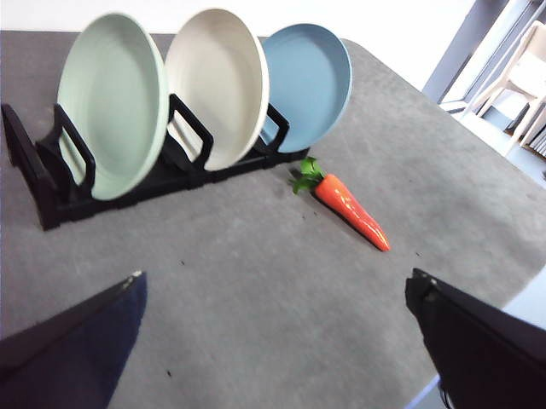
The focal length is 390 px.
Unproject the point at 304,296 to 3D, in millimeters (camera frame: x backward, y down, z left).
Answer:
(-462, 109, -30)

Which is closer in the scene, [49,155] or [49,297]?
[49,297]

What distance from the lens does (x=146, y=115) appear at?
0.422 m

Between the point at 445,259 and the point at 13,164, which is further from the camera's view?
the point at 445,259

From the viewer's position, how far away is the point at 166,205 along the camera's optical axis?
1.624ft

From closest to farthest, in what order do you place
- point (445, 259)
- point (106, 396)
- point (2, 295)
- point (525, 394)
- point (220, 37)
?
1. point (525, 394)
2. point (106, 396)
3. point (2, 295)
4. point (220, 37)
5. point (445, 259)

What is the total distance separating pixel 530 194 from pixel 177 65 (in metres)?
0.779

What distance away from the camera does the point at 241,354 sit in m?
0.389

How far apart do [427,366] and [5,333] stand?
43.2 centimetres

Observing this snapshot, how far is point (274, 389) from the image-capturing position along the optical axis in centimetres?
37.6

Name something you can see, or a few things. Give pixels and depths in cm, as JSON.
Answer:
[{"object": "rack", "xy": [51, 195], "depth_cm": 39.5}]

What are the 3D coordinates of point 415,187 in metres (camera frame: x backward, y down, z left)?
(-0.722, -0.034, -0.252)

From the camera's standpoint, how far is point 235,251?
0.476m

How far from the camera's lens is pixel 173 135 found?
1.845 ft

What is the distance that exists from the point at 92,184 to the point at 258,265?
0.685 ft

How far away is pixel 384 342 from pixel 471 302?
38.3cm

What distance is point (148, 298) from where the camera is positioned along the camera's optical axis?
0.399 metres

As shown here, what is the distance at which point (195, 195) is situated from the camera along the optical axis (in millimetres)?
523
